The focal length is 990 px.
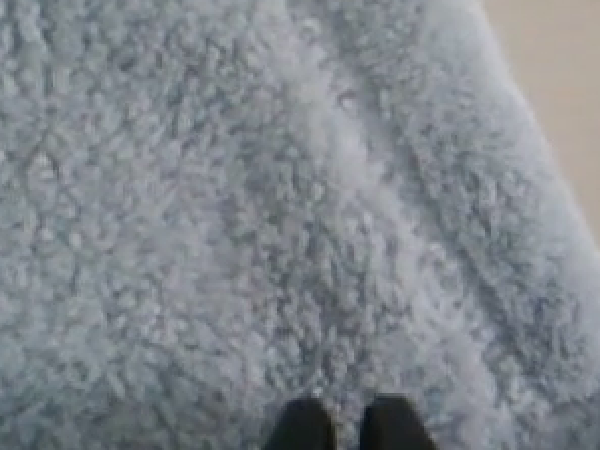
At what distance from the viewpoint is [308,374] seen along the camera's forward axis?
5.06 inches

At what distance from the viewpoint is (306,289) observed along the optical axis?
0.418ft

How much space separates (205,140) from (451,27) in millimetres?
34

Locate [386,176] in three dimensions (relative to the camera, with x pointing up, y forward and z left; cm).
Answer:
(0.6, 12.7, -1.1)

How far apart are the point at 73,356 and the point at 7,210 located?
20 mm

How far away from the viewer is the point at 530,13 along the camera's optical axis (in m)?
0.13

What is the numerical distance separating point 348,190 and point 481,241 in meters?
0.02

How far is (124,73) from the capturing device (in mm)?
124

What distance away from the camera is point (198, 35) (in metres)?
0.12

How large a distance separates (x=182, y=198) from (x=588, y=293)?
0.05m

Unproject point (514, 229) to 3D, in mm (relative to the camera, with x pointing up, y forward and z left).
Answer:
(-1, 127, -28)

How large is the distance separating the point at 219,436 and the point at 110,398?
1.5cm

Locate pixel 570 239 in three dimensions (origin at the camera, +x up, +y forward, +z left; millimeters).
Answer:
(-2, 128, -35)

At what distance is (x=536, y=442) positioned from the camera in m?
0.13

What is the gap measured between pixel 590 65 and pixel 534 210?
0.067 feet

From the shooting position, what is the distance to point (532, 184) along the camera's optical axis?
12.7 cm

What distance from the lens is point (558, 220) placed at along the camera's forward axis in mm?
128

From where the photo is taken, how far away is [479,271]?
128mm
